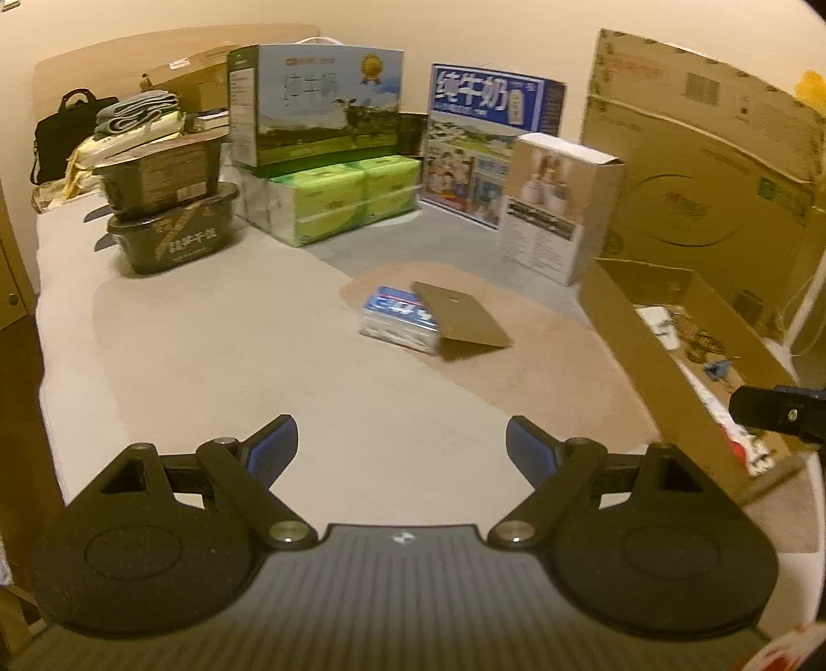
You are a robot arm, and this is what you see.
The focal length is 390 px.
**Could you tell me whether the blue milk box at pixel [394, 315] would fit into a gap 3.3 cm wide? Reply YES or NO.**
NO.

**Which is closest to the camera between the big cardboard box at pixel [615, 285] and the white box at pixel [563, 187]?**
The nearer to the camera, of the big cardboard box at pixel [615, 285] and the white box at pixel [563, 187], is the big cardboard box.

